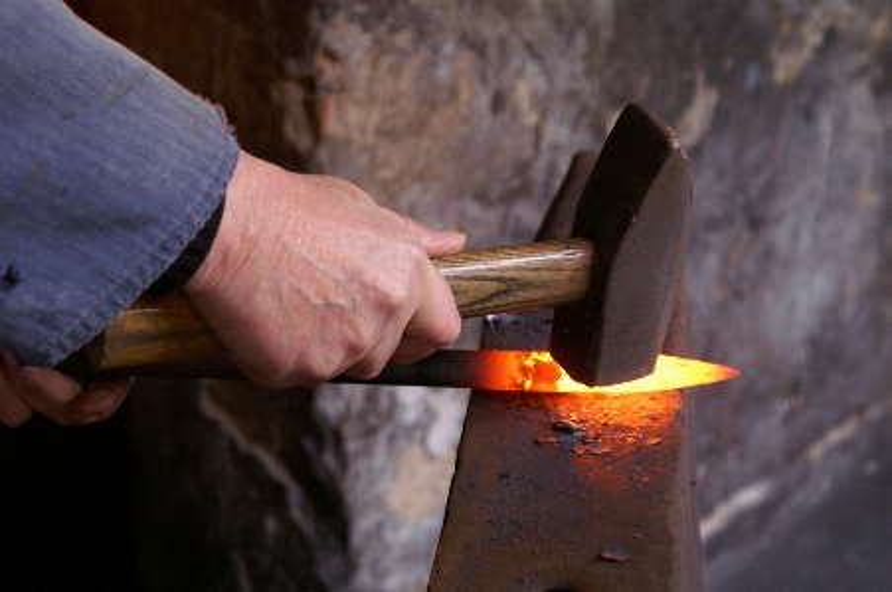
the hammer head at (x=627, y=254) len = 12.0 cm
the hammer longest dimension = 28.0 cm
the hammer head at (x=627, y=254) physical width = 5.0 cm
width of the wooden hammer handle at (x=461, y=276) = 2.7 cm
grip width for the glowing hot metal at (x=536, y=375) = 1.8 cm
